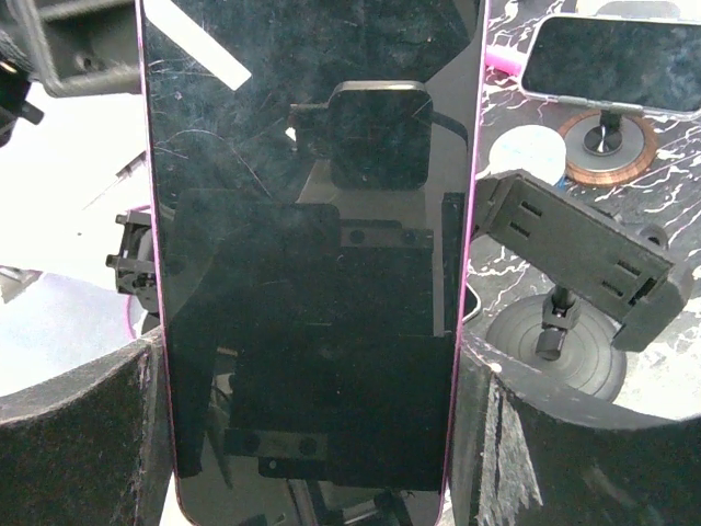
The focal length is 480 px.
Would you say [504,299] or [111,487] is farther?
[504,299]

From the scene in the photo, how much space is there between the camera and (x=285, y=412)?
0.116 metres

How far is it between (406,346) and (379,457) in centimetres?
3.1

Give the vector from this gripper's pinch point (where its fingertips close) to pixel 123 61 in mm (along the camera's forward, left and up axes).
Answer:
(2, 61, 84)

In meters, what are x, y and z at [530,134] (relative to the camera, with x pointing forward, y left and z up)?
(0.436, -0.164, 0.117)

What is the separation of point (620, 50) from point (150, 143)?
1.420 ft

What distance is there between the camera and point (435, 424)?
0.116 metres

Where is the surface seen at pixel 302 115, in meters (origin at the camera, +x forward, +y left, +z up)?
(0.099, 0.010, 0.031)

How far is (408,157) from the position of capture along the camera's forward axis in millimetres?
100

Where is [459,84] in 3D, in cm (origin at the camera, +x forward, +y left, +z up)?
(9.6, -2.2, 3.6)

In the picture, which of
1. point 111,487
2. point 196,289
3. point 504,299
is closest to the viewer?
point 111,487

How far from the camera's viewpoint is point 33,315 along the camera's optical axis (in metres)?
0.683

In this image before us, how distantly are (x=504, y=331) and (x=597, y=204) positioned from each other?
155 millimetres

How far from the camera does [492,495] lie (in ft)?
0.300

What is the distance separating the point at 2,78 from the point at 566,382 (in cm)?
44.3

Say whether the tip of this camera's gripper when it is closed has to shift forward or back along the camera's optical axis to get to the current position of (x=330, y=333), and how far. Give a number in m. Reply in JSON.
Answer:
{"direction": "back", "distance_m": 0.038}

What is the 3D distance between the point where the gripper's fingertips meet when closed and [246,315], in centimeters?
4.1

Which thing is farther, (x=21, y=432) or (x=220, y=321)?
(x=220, y=321)

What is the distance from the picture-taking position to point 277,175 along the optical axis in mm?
102

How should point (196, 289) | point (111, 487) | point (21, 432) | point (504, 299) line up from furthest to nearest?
point (504, 299) → point (196, 289) → point (111, 487) → point (21, 432)

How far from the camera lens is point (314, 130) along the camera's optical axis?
0.100 metres

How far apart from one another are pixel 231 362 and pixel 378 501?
0.172 ft

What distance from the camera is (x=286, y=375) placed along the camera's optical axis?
0.114 metres

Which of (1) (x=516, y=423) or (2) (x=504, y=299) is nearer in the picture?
(1) (x=516, y=423)

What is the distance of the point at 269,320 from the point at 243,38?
0.061 metres

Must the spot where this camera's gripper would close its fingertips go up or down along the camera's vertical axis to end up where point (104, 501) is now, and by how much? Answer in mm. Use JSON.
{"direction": "down", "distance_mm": 25}

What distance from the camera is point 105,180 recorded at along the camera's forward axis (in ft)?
2.453
